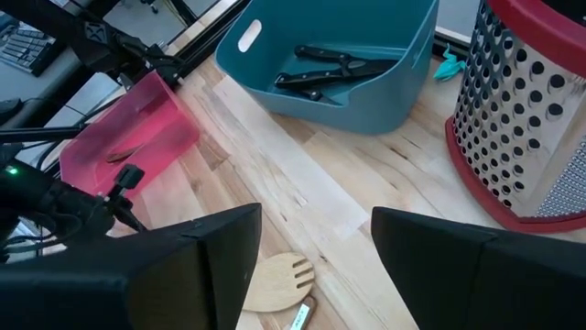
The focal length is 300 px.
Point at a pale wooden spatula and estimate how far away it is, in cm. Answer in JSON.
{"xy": [281, 280], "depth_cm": 34.9}
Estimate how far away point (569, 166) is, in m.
0.189
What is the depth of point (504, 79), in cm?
19.0
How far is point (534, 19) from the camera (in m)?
0.149
